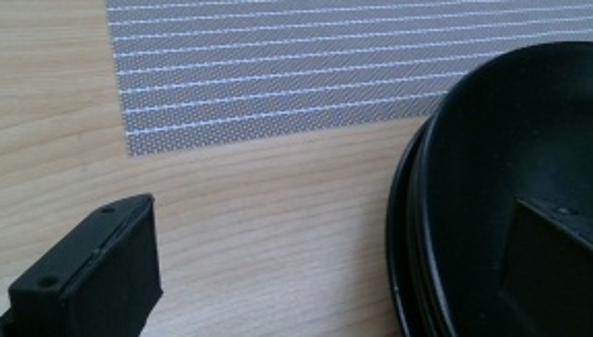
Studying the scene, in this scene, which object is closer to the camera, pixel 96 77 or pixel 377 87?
pixel 96 77

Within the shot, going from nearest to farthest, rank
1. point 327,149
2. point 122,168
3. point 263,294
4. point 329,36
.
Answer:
point 263,294
point 122,168
point 327,149
point 329,36

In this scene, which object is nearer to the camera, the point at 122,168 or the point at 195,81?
the point at 122,168

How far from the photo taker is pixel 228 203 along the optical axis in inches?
6.82

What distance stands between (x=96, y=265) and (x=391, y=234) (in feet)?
0.316

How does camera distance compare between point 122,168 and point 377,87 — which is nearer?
point 122,168

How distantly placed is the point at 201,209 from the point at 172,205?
1.1 centimetres

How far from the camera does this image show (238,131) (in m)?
0.197

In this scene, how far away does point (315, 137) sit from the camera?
20.2 cm

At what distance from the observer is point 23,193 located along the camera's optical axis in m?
0.162

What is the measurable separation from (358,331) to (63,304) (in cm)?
10.9

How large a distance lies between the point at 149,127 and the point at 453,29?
191 millimetres

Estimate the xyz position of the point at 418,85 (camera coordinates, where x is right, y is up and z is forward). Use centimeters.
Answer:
(6.3, 4.3, 23.6)

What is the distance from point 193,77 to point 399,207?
0.120m

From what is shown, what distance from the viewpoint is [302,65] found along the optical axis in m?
0.232

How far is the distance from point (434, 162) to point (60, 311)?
0.387 ft

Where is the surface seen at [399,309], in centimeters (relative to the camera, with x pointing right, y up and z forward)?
(3.0, -4.1, 12.7)

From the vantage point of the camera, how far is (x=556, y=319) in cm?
7.9

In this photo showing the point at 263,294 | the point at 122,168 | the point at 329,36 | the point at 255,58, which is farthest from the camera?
the point at 329,36

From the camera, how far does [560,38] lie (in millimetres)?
291

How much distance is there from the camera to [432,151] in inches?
5.76

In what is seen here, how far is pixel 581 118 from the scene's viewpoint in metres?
0.193

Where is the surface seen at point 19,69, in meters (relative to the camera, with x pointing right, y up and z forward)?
(-0.124, 0.044, 0.200)
